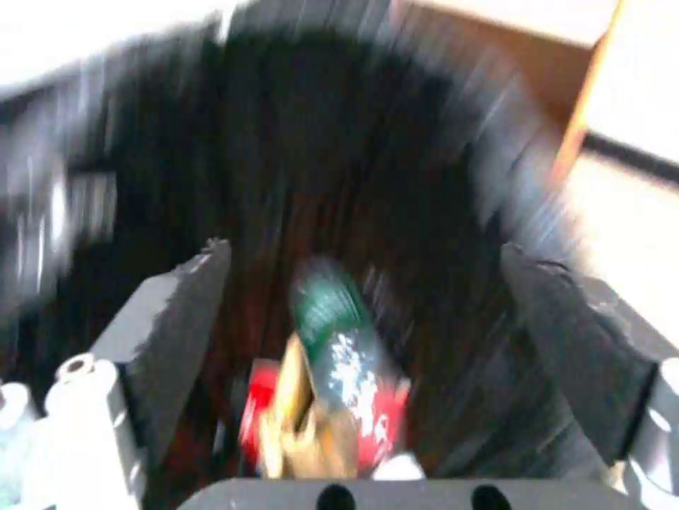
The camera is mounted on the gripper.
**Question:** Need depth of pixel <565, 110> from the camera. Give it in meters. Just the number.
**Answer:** 0.593

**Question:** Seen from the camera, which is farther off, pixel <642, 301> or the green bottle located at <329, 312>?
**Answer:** pixel <642, 301>

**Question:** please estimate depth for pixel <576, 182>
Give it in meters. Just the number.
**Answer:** 0.799

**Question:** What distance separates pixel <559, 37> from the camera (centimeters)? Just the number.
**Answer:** 55.4

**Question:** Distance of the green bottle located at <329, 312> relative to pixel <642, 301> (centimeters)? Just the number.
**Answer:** 63.4

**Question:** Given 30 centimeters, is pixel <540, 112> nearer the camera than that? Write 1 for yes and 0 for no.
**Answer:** 0

